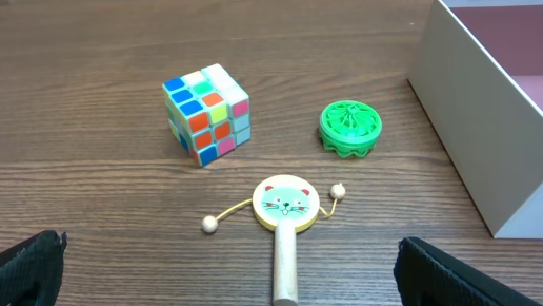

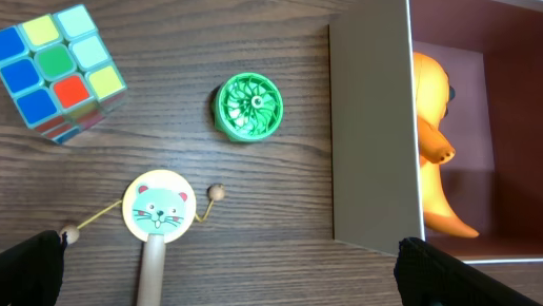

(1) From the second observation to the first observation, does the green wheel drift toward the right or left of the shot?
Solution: right
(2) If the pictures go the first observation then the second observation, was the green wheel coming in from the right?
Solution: yes
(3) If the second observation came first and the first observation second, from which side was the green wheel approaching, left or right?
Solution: left
